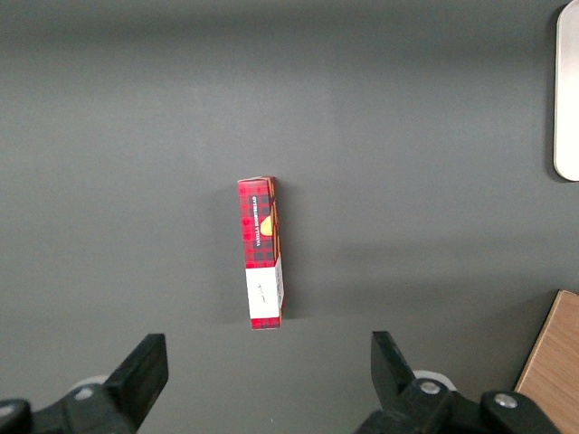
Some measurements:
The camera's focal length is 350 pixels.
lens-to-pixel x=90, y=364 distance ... 0.61 meters
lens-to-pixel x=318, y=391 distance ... 0.61 meters
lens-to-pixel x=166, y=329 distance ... 0.59 meters
